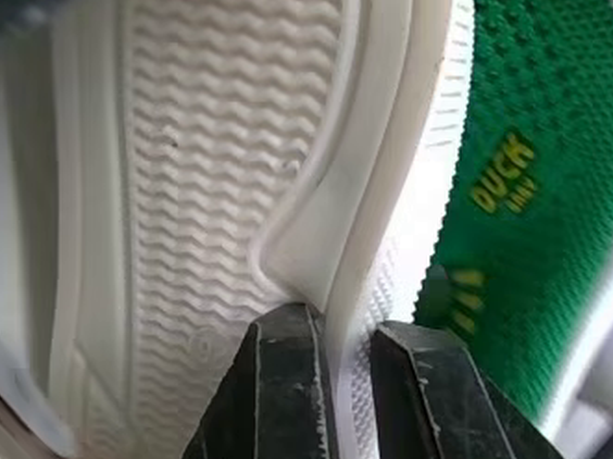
> what depth is the surface at 471,426 at
Use meters.
0.071
> Depth ordering question: the surface at 52,372 in front of the surface at 393,26 relative to the camera?
no
> Estimate the camera's range to the surface at 354,123. Use meters.
0.089
> Between the surface at 393,26 and the surface at 471,426, how far is it, in meters?
0.044
